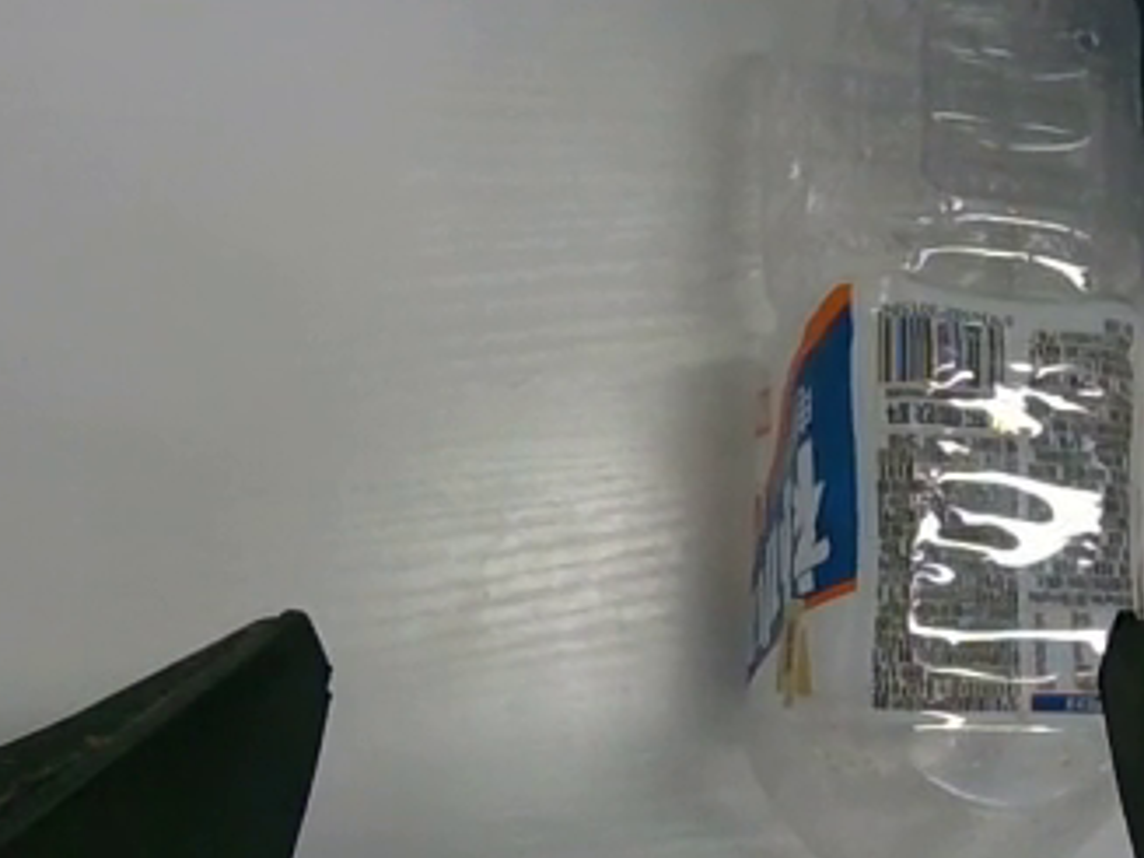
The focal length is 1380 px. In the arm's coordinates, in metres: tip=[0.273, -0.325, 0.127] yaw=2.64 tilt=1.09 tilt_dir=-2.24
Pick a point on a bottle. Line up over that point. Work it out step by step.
Bottle: at (946, 138)
Where the gripper would land: (542, 692)
Offset right in the picture ≈ 0.058 m
Offset up in the picture ≈ 0.092 m
Picture right, in the arm's axes = (cos(yaw), sin(yaw)) = (cos(2.64), sin(2.64)) = (-0.877, 0.481)
Picture up, in the arm's axes = (-sin(yaw), cos(yaw)) = (-0.481, -0.877)
Move = offset right * picture right + offset up * picture up = 0.058 * (-0.877, 0.481) + 0.092 * (-0.481, -0.877) = (-0.095, -0.053) m
Target = tip + move = (0.273, -0.325) + (-0.095, -0.053) = (0.178, -0.378) m
Length of the move = sqrt((-0.095)^2 + (-0.053)^2) = 0.109 m
Lined up before the move (within 0.02 m)? 0.109 >= 0.02, so no
